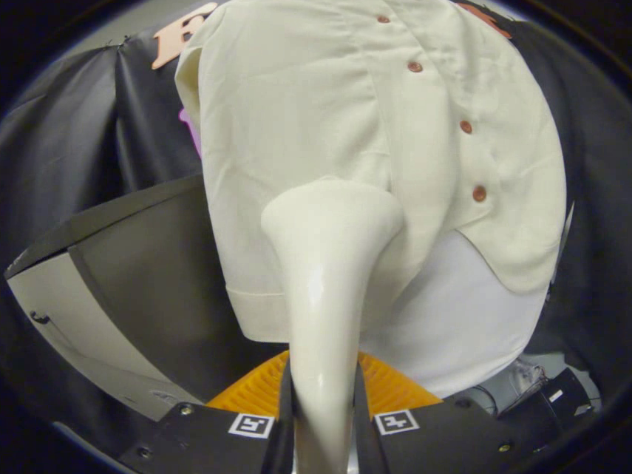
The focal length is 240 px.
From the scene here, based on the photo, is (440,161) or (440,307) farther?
(440,307)

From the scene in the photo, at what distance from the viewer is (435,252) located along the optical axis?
0.185 m

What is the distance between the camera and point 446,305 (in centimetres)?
19.9

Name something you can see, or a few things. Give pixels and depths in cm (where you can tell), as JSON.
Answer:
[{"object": "small black box", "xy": [556, 397]}, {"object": "cream short-sleeved shirt", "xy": [320, 105], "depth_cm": 16.1}, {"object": "cream garment steamer", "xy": [324, 290], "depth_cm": 11.3}, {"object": "white underlayer", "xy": [460, 327], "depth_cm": 20.6}]

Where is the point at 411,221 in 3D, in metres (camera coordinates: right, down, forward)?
(0.072, -0.014, 0.174)

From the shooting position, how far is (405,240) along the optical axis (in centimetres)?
17.8

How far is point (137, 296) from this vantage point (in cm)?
13.0

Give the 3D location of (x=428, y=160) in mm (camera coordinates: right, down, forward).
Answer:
(83, -68, 161)

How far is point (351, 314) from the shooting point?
0.366 feet

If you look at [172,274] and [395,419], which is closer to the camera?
[395,419]

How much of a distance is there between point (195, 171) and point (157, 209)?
1.695 ft

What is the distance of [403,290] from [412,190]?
0.097 meters

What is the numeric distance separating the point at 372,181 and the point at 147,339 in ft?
0.698

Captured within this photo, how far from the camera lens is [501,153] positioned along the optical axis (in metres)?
0.162

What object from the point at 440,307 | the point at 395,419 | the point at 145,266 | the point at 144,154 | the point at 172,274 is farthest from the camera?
the point at 144,154

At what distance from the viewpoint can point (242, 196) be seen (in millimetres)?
182

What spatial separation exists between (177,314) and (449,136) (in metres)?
0.268

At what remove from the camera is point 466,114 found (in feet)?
0.502
